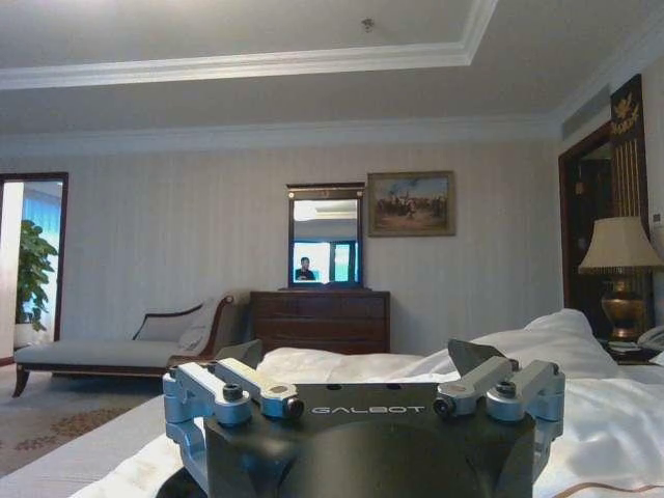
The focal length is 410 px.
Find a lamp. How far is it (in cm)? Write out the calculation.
Position in the image: (620, 251)
Edges: (605, 313), (638, 218)
Apparent size = sqrt((638 - 605)**2 + (313 - 218)**2) = 101 px
Physical size ~ 57.6 cm
Depth = focal length * physical size / apparent size = 410 * 57.6 / 101 = 233.8 cm
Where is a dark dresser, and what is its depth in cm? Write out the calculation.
Position in the image: (347, 322)
Edges: (252, 321), (389, 321)
Apparent size = 389 - 252 = 137 px
Physical size ~ 111.4 cm
Depth = focal length * physical size / apparent size = 410 * 111.4 / 137 = 333.4 cm
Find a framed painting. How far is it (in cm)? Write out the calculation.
Position in the image: (411, 204)
Edges: (369, 203), (454, 203)
Apparent size = 454 - 369 = 85 px
Physical size ~ 77.7 cm
Depth = focal length * physical size / apparent size = 410 * 77.7 / 85 = 374.8 cm
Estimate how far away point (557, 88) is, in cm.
321.8
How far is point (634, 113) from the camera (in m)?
2.549
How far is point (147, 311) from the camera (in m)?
3.934
